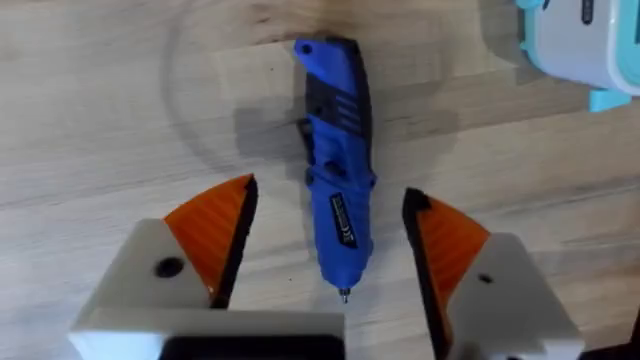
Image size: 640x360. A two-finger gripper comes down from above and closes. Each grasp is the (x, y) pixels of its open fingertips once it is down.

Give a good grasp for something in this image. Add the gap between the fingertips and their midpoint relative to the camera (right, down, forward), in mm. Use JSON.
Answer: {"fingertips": [[291, 189], [383, 178]], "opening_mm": 76, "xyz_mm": [11, 8, 299]}

